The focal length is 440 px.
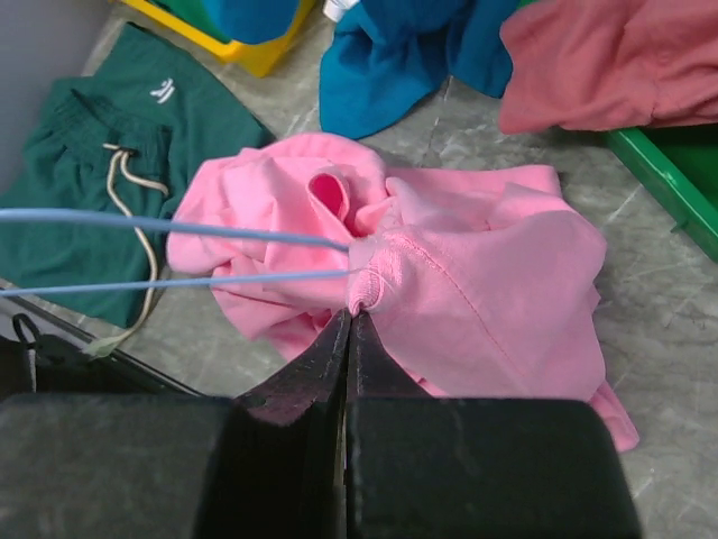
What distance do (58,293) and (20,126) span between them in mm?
270

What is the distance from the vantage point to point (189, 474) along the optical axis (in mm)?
30

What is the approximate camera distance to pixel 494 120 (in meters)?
0.382

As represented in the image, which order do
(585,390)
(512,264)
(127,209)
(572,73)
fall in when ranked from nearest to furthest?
(512,264) < (585,390) < (572,73) < (127,209)

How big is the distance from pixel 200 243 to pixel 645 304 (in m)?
0.354

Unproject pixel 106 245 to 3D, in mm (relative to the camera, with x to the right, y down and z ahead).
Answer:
(-280, -24, 468)

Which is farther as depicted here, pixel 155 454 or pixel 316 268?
pixel 316 268

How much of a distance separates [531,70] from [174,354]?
40.8 centimetres

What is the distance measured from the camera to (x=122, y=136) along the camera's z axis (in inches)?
19.20

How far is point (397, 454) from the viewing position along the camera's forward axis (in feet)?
0.103

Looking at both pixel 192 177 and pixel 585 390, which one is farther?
pixel 192 177

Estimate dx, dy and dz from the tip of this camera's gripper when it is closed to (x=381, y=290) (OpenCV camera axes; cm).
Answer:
(1.0, -1.1, 0.2)

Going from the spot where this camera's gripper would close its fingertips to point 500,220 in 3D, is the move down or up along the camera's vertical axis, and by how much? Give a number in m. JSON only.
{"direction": "up", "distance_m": 0.051}

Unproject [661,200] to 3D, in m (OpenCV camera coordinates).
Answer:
(0.212, -0.048, 0.315)

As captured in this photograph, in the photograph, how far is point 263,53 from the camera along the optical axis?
0.451m

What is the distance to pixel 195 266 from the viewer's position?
0.385m

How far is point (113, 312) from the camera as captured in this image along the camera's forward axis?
456 mm

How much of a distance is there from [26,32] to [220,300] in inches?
19.84

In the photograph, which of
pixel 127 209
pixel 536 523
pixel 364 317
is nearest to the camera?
pixel 536 523

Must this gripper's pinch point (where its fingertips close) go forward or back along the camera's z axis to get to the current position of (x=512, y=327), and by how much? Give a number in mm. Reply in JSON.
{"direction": "forward", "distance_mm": 49}

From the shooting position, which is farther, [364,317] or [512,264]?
[512,264]

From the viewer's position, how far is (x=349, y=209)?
0.303 metres

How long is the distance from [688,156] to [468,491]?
38.4cm

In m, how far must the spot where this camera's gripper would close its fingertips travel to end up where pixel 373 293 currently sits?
0.012

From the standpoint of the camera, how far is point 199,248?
0.381 m

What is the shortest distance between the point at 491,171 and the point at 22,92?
622mm

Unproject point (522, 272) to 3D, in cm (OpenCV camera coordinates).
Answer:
(7.2, 0.2, 20.4)
